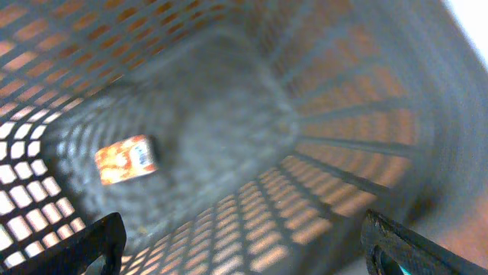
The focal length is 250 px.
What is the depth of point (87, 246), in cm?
7.2
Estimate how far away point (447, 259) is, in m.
0.06
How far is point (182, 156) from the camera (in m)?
0.38
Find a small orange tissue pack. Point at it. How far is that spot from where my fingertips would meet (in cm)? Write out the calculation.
Where the fingertips would meet: at (242, 225), depth: about 9.5 cm
Small orange tissue pack: at (124, 160), depth: about 34.9 cm
Forward = object depth - fingertip depth = 34.9 - 9.5 = 25.4 cm
Right of the fingertips: about -16.9 cm
Down from the fingertips: about -0.3 cm
Total distance = sqrt(forward^2 + right^2 + down^2) = sqrt(25.4^2 + (-16.9)^2 + (-0.3)^2) = 30.5 cm
